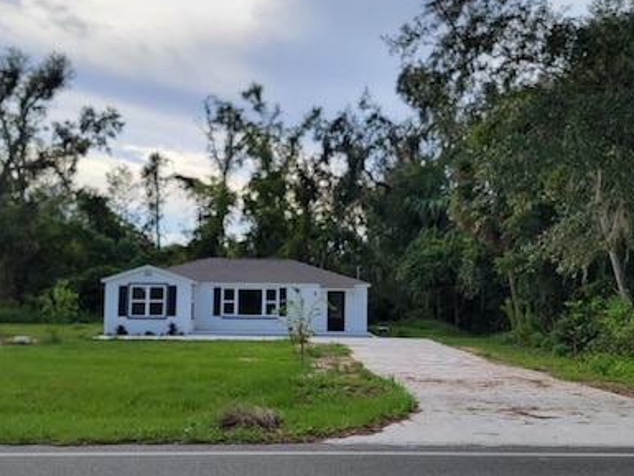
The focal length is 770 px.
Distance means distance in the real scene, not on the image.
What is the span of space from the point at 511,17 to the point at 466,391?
19.8ft

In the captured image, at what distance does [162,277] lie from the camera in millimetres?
29590

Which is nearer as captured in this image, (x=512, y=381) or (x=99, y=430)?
(x=99, y=430)

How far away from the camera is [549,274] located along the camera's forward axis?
83.2ft

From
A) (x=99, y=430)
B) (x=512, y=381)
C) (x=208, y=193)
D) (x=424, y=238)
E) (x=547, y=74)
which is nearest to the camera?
(x=99, y=430)

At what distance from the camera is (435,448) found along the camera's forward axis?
7.60 m

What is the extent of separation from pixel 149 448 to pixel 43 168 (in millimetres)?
39351

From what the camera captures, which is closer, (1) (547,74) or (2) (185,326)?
(1) (547,74)

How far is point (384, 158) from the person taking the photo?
152ft

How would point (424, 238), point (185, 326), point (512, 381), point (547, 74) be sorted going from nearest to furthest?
point (547, 74) → point (512, 381) → point (185, 326) → point (424, 238)

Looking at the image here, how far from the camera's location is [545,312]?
2628 cm

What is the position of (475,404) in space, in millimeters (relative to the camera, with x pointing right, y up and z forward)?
(2298, -2418, 11159)

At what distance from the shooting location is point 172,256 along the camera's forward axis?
151 ft

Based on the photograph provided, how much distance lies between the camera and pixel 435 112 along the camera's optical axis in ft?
42.5

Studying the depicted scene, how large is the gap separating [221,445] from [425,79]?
6343mm

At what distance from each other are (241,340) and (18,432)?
59.1 ft

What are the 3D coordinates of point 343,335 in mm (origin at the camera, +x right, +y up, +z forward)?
(1071, -3952, 31225)

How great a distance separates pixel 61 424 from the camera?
8.58 m

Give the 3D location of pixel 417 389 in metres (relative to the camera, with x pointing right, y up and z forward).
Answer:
(1.69, -2.55, 12.91)

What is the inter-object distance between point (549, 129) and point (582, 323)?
42.4 feet

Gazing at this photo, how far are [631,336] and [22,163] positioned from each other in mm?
35720

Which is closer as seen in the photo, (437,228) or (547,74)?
(547,74)

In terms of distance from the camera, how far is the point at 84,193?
159 feet
